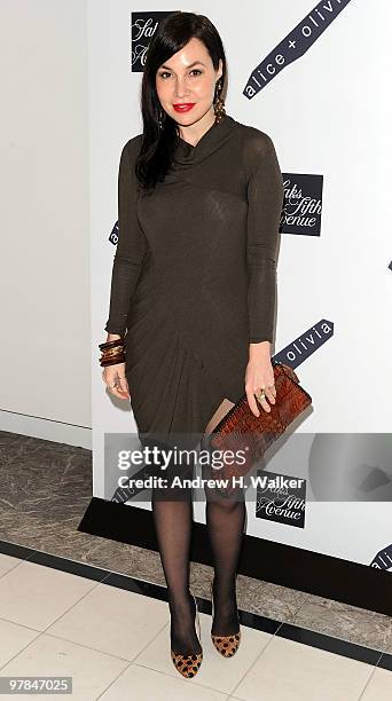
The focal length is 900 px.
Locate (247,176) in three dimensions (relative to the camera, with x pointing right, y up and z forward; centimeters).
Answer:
(12, 42, 218)

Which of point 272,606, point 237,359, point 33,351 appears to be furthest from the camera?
point 33,351

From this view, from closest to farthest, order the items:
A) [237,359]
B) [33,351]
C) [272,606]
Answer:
[237,359], [272,606], [33,351]

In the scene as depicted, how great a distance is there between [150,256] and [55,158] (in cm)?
148

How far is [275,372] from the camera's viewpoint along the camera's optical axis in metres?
2.29

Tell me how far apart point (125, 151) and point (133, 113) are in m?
0.56

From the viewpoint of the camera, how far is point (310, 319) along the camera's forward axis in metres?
2.68

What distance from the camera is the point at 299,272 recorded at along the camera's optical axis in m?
2.66

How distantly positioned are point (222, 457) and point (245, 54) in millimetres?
1156

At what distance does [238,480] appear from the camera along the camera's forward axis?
2352 millimetres

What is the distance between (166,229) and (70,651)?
1.22 meters

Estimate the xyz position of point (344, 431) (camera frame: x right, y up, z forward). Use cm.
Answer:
(45, -25, 272)

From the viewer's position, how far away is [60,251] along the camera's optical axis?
3707 millimetres

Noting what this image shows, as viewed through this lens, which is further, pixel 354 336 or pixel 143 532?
pixel 143 532

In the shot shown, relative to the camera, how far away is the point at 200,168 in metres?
2.19

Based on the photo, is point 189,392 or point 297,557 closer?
point 189,392

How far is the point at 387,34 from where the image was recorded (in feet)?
7.80

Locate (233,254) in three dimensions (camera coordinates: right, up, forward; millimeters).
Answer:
(92, 236, 2211)

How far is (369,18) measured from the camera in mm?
2387

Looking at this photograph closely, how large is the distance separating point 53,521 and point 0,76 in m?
1.78

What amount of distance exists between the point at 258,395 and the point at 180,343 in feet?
0.79

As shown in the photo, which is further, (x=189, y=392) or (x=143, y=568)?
(x=143, y=568)

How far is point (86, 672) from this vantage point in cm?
244
